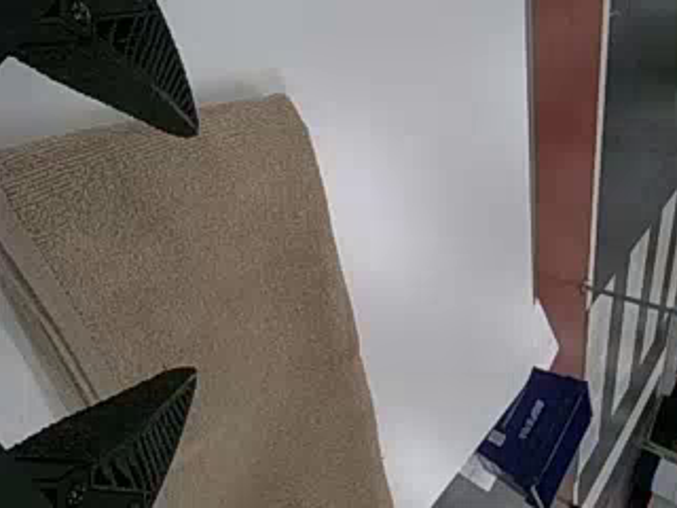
Distance of pixel column 324, row 206 from the lens in meters? Number only. -> 0.35
Distance of pixel column 549, row 445 from the lens in meters? Number only. -> 1.90
Distance of pixel column 667, row 30 from the lens in meters? Number only. -> 3.43
Distance of pixel column 656, row 286 from the lens in meters? Number only. -> 5.05
Distance of pixel column 415, row 66 from the lens in meters? Number only. -> 0.39
Distance of pixel column 654, row 98 from the lens in meters? Number only. -> 3.58
